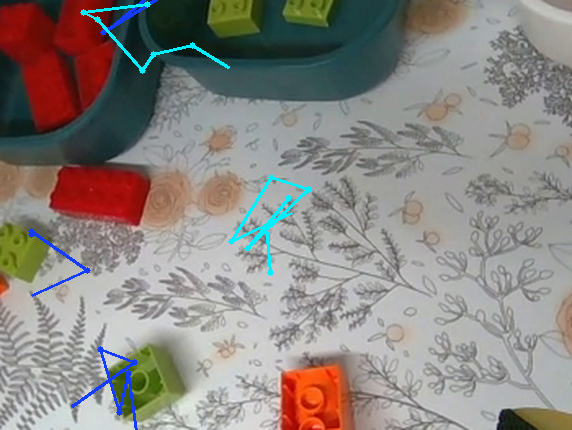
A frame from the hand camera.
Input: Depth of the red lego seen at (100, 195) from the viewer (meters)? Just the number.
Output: 0.410
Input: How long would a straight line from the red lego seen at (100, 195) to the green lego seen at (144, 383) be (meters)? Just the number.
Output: 0.125
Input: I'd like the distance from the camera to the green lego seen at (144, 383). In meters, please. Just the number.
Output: 0.366
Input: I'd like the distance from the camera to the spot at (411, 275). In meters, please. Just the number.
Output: 0.349
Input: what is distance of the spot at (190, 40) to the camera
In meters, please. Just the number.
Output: 0.429
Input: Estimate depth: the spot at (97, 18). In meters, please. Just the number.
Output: 0.467
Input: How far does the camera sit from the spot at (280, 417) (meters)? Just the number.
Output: 0.346
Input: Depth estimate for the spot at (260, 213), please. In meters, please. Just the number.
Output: 0.391
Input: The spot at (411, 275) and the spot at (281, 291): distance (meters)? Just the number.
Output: 0.073
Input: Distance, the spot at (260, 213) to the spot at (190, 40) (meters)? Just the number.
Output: 0.134
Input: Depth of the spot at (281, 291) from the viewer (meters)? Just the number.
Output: 0.369
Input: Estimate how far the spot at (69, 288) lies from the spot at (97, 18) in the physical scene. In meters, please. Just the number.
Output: 0.203
